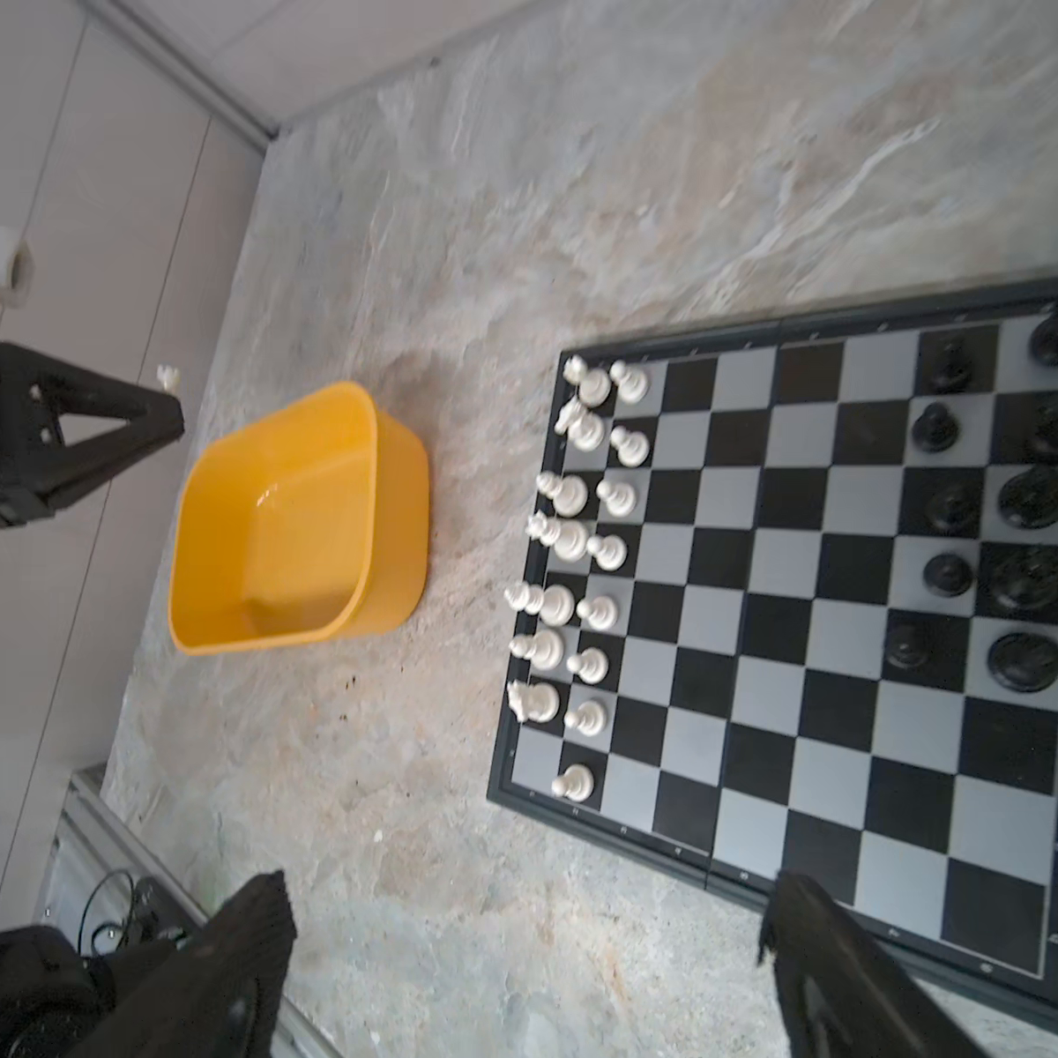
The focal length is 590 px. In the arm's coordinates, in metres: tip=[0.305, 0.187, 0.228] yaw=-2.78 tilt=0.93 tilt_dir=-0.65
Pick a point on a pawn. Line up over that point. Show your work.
Pawn: pixel (576, 784)
Where the gripper would land: (787, 811)
Error right in the picture: about -0.097 m
Error up in the picture: about 0.009 m
Picture right, in the arm's axes = (cos(yaw), sin(yaw)) = (cos(-2.78), sin(-2.78)) = (-0.935, -0.354)
Picture up, in the arm's axes = (-sin(yaw), cos(yaw)) = (0.354, -0.935)
Move = error right * picture right + error up * picture up = -0.097 * (-0.935, -0.354) + 0.009 * (0.354, -0.935) = (0.094, 0.026) m
New position = tip + move = (0.305, 0.187) + (0.094, 0.026) = (0.399, 0.213) m
Distance to move = sqrt(0.094^2 + 0.026^2) = 0.098 m
Lined up already (within 0.02 m)? 0.098 >= 0.02, so no
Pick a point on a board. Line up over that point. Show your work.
Board: pixel (776, 755)
Where the gripper would land: (787, 811)
Error right in the picture: about -0.003 m
Error up in the picture: about 0.021 m
Picture right, in the arm's axes = (cos(yaw), sin(yaw)) = (cos(-2.78), sin(-2.78)) = (-0.935, -0.354)
Picture up, in the arm's axes = (-sin(yaw), cos(yaw)) = (0.354, -0.935)
Move = error right * picture right + error up * picture up = -0.003 * (-0.935, -0.354) + 0.021 * (0.354, -0.935) = (0.010, -0.019) m
New position = tip + move = (0.305, 0.187) + (0.010, -0.019) = (0.315, 0.168) m
Distance to move = sqrt(0.010^2 + (-0.019)^2) = 0.021 m
Lined up already (within 0.02 m)? 0.021 >= 0.02, so no
